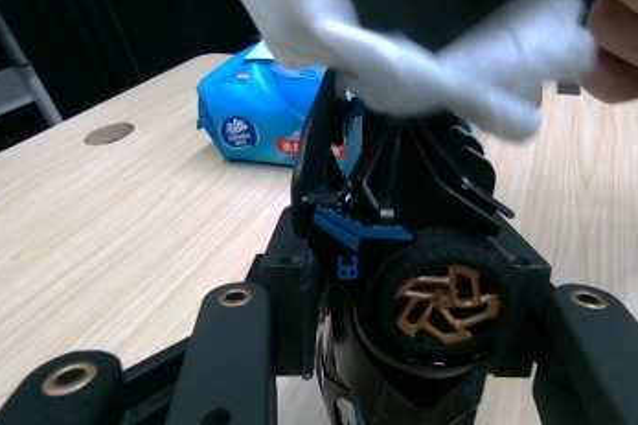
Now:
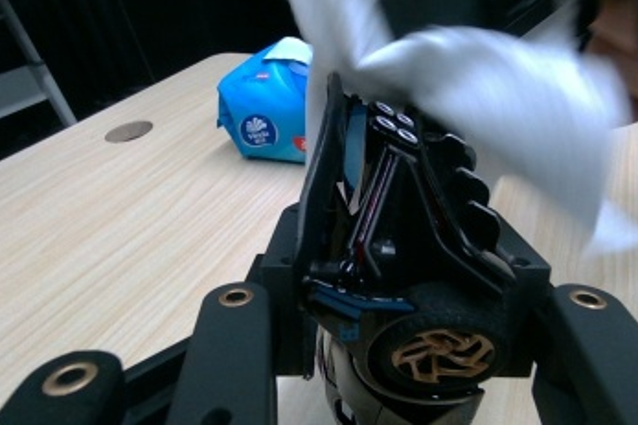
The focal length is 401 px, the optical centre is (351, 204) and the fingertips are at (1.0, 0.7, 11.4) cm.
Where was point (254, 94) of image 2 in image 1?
[234, 95]
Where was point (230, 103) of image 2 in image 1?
[210, 105]
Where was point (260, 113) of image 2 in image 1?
[240, 114]
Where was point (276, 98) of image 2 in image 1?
[257, 99]
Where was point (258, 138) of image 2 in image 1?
[238, 140]
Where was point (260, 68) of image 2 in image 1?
[240, 69]
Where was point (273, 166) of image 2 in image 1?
[254, 168]
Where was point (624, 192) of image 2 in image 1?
[610, 195]
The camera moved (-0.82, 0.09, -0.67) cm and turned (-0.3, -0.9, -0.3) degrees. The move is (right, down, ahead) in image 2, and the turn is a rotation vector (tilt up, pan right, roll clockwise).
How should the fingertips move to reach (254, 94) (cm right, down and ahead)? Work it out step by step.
Match in image 1: (234, 95)
Lens distortion: small
Corrected for the turn = (234, 95) rotated by (0.3, 0.9, 0.3) degrees = (241, 93)
Parallax in x = 241 - 254 = -13 px
Pixels from centre = 241 - 351 = -110 px
Depth = (focal length * move right - pixels from centre * move ahead) / parallax = (401 * (-0.82) - (-110) * (-0.67)) / (-13) = (-328.82 - 73.7) / (-13) = -402.52 / (-13) = 31.0 cm
Right of the camera = (x - centre x) * depth / focal length = (254 - 351) * 31.0 / 401 = -7.5 cm
Down from the camera = (y - centre y) * depth / focal length = (94 - 204) * 31.0 / 401 = -8.5 cm
From the fingertips = (right, down, depth) - fingertips = (-7.5, -8.5, 31.0) - (1.0, 0.7, 11.4) = (-8.5, -9.2, 19.6) cm
Between the fingers? no
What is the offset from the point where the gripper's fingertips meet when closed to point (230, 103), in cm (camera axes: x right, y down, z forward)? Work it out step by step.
Match in image 1: (210, 105)
Lens distortion: small
Corrected for the turn = (210, 105) rotated by (0.3, 0.9, 0.3) degrees = (217, 103)
Parallax in x = 217 - 230 = -13 px
Pixels from centre = 217 - 351 = -134 px
Depth = (focal length * move right - pixels from centre * move ahead) / parallax = (401 * (-0.82) - (-134) * (-0.67)) / (-13) = (-328.82 - 89.78) / (-13) = -418.6 / (-13) = 32.2 cm
Right of the camera = (x - centre x) * depth / focal length = (230 - 351) * 32.2 / 401 = -9.7 cm
Down from the camera = (y - centre y) * depth / focal length = (103 - 204) * 32.2 / 401 = -8.1 cm
From the fingertips = (right, down, depth) - fingertips = (-9.7, -8.1, 32.2) - (1.0, 0.7, 11.4) = (-10.7, -8.8, 20.8) cm
Between the fingers? no
